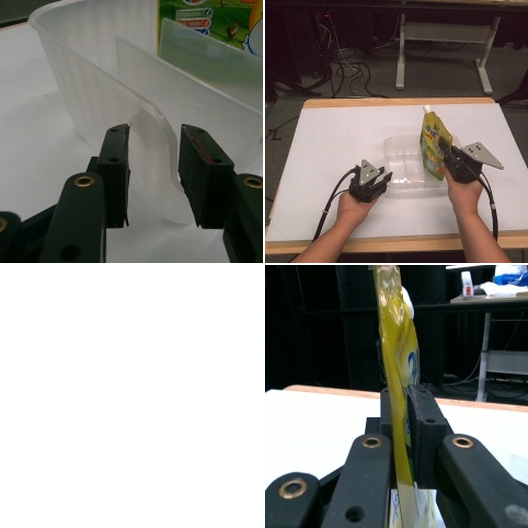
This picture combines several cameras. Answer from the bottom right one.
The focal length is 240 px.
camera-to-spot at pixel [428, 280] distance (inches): 57
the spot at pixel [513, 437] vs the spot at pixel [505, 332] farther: spot at pixel [505, 332]
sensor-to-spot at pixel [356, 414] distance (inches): 17
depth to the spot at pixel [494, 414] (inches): 16
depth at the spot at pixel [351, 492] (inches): 2
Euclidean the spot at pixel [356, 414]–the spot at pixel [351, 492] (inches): 16
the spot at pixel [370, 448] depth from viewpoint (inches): 3
